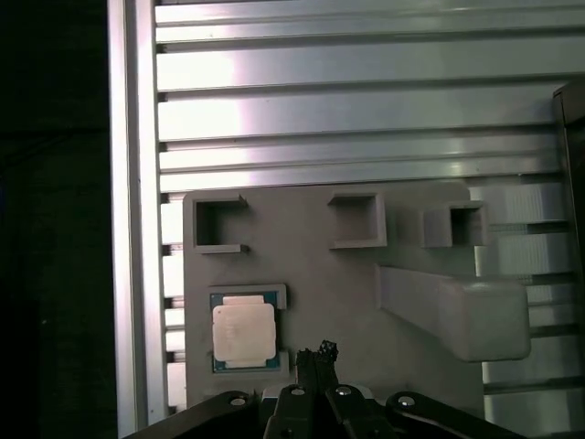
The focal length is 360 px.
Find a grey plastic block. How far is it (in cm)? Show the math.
Position in the image: (478, 315)
Edges: (449, 349), (457, 279)
Size in pixels = sqrt((457 - 449)^2 + (349 - 279)^2) = 70 px
Real size: about 2.6 cm
Distance = focal length * real size / size in pixels = 360 * 2.6 / 70 = 13.4 cm
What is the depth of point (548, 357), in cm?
27.5
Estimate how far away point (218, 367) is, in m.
0.252
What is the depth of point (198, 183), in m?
0.279
